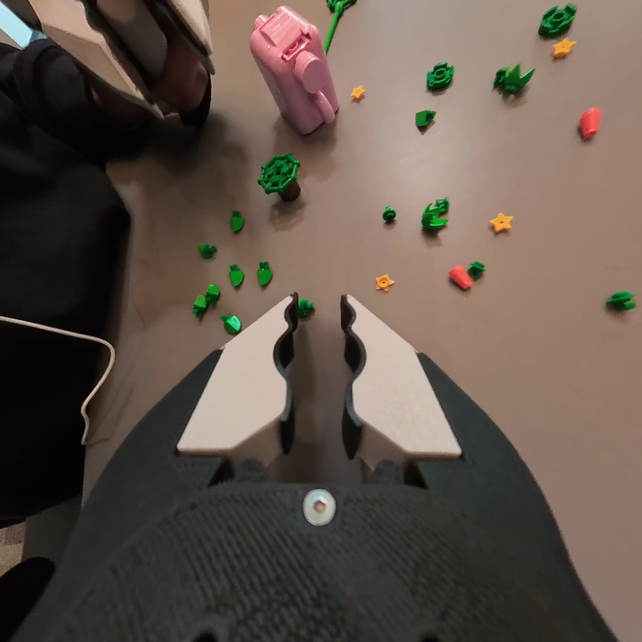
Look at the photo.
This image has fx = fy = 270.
Hey, which is nearer the camera, point <486, 387> or point <284, 397>? -> Point <284, 397>
Tell me the distance between point <95, 79> and point <521, 292>. (Unit: cm) -> 33.0 centimetres
Is point <616, 267> nearer to the camera than point <86, 397>, or the other way round? -> Point <616, 267>
